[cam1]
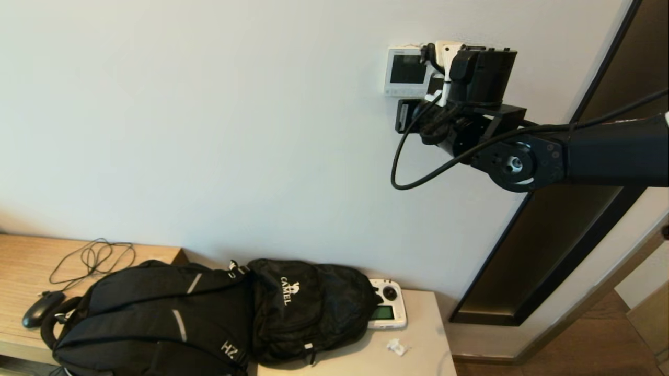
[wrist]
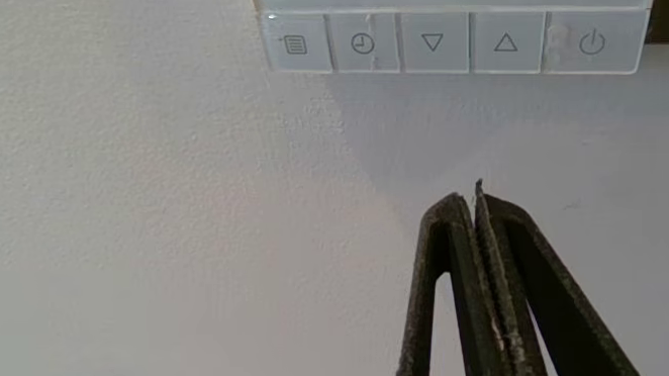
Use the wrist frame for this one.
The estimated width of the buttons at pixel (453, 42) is 1.5 cm.
